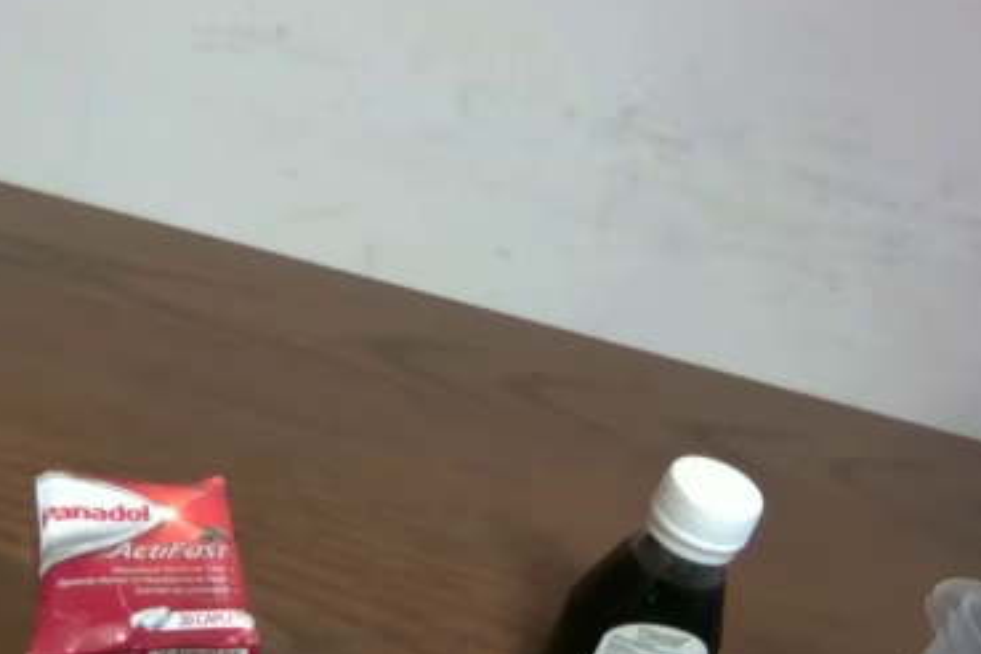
What depth would a depth sensor at the camera report for the red box at <144, 639>? Roughly is fine.
265 mm
the white cap at <708, 503> how wide
Roughly is fine.
30 mm
I'd like the distance from the camera to the white cap at <708, 503>. Roughly is fine.
255 mm
How far is it from the white cap at <708, 503> over to the bottle at <636, 639>? Roughly is fine.
52 mm
